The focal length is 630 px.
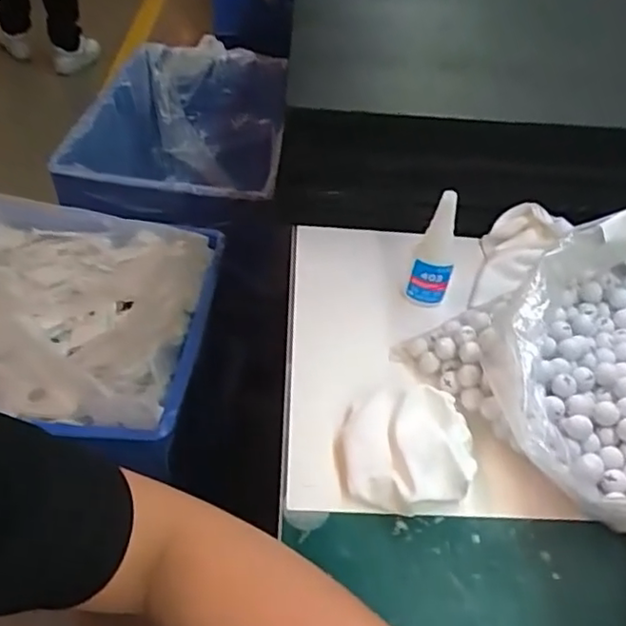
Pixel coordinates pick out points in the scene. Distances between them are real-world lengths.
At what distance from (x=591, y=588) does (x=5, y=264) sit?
2.592 feet

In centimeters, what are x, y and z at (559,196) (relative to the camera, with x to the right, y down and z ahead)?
(22.1, -10.5, 56.6)

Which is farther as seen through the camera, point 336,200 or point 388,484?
point 336,200

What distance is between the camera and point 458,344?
0.465m

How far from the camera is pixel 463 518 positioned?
406mm

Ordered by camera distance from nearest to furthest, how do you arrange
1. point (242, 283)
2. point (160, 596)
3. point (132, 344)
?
1. point (160, 596)
2. point (132, 344)
3. point (242, 283)

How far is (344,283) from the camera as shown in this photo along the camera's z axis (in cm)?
57.2

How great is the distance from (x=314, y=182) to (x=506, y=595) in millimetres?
358

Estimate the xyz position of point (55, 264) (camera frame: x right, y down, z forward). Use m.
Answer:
(-0.368, -0.069, 0.903)

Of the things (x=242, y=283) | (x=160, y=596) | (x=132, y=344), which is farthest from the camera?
(x=242, y=283)

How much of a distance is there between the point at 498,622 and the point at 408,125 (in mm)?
364

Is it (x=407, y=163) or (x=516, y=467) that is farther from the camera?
(x=407, y=163)

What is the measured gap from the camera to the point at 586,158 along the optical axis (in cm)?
53.1

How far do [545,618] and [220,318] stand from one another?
3.027 feet

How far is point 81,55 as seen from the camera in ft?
6.865

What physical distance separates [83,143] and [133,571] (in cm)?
96.3

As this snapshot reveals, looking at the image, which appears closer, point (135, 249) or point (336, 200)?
point (336, 200)

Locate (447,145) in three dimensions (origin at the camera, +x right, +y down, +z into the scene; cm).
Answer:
(11.2, -14.0, 52.6)

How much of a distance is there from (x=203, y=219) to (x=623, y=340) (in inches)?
29.75

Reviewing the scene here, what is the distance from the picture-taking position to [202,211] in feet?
3.518

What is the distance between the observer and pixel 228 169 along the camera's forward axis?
4.907 ft

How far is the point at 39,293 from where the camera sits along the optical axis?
0.859m

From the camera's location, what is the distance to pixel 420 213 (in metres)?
0.575
